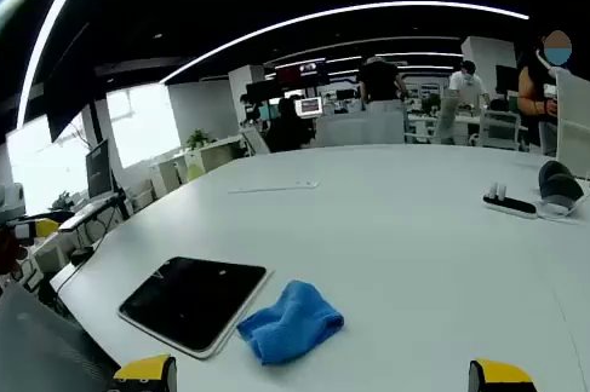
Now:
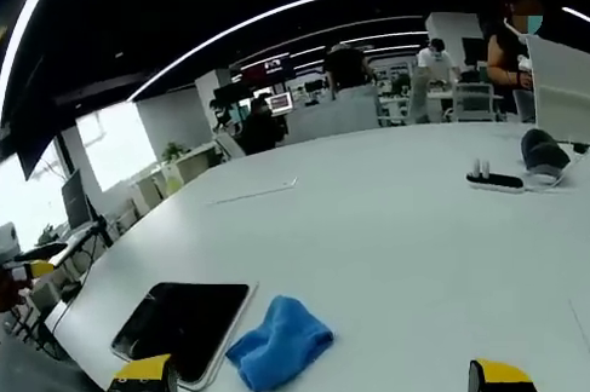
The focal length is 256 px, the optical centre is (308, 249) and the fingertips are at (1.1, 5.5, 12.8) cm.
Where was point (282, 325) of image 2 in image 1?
[296, 305]
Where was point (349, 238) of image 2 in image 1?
[366, 239]
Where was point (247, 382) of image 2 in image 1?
[257, 352]
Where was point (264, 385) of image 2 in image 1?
[274, 357]
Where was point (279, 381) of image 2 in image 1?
[288, 356]
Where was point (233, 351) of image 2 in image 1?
[244, 325]
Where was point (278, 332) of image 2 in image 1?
[291, 310]
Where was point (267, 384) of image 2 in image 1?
[276, 356]
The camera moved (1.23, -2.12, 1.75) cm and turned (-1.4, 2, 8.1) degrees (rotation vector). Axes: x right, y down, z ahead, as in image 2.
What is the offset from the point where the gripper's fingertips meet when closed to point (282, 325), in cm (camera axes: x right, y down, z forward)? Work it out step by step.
Match in image 1: (296, 305)
Lens distortion: small
With the camera's turn undone = (296, 305) rotated by (1.4, -2, -8.1) degrees = (295, 300)
Shift in y = 300 - 325 = -25 px
Pixels from centre = 300 - 249 = 51 px
Depth = (focal length × move down - pixels from centre × move ahead) / shift = (256 × (-2.12) - 51 × 1.75) / (-25) = (-542.72 - 89.25) / (-25) = -631.97 / (-25) = 25.3 cm
Right of the camera ≈ -2.8 cm
Down from the camera ≈ 7.8 cm
From the fingertips = (right, down, depth) - fingertips = (-2.8, 7.8, 25.3) - (1.1, 5.5, 12.8) = (-3.9, 2.3, 12.5) cm
If I closed now, would that point be between the fingertips? no
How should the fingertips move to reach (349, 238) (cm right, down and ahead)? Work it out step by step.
Match in image 1: (366, 239)
Lens distortion: small
With the camera's turn undone = (366, 239) rotated by (1.4, -2, -8.1) degrees = (354, 225)
Shift in y = 225 - 238 = -13 px
Pixels from centre = 225 - 249 = -24 px
Depth = (focal length × move down - pixels from centre × move ahead) / shift = (256 × (-2.12) - (-24) × 1.75) / (-13) = (-542.72 - (-42)) / (-13) = -500.72 / (-13) = 38.5 cm
Right of the camera = (x - centre x) × depth / focal length = (349 - 308) × 38.5 / 256 = 6.2 cm
Down from the camera = (y - centre y) × depth / focal length = (238 - 249) × 38.5 / 256 = -1.7 cm
From the fingertips = (right, down, depth) - fingertips = (6.2, -1.7, 38.5) - (1.1, 5.5, 12.8) = (5.1, -7.2, 25.7) cm
If I closed now, would that point be between the fingertips? no
